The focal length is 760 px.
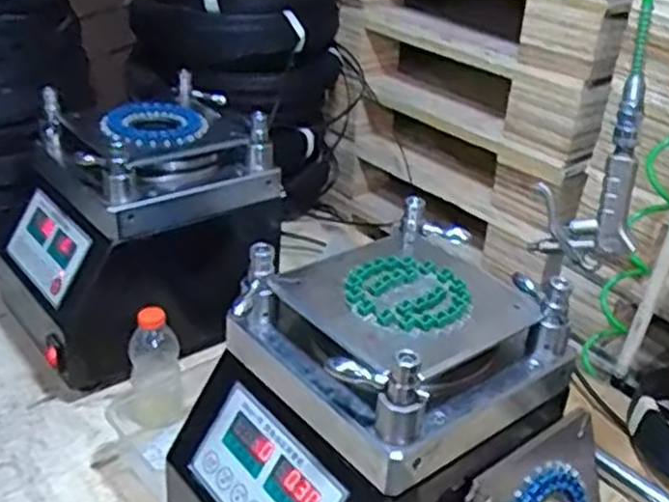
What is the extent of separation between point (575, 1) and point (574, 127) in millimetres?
173

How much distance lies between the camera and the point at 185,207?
86.9 centimetres

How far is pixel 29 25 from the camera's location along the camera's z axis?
987 mm

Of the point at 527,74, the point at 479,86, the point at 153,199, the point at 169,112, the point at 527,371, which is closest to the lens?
the point at 527,371

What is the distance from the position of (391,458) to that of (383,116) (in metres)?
1.01

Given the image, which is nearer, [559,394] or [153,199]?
[559,394]

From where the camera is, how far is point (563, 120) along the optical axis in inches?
42.09

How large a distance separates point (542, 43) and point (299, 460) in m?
0.72

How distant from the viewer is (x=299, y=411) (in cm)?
58.9

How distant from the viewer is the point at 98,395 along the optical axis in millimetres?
907

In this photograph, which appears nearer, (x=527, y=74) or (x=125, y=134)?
(x=125, y=134)

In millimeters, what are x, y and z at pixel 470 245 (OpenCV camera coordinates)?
(229, -9, 1266)

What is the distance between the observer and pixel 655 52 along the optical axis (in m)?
0.92

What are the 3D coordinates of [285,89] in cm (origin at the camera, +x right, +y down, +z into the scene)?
(-7.4, -24.5, 116.2)

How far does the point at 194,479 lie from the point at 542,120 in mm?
718

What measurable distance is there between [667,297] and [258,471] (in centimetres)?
63.3

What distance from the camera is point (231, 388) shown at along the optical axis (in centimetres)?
66.1

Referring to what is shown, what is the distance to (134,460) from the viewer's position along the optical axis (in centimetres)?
83.7

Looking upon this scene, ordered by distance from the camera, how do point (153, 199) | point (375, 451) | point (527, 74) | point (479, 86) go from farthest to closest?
point (479, 86) > point (527, 74) > point (153, 199) > point (375, 451)

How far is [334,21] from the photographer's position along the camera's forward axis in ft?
4.34

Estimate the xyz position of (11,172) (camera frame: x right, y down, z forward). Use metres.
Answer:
(-0.428, -0.105, 1.048)

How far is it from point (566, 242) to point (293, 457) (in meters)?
0.31
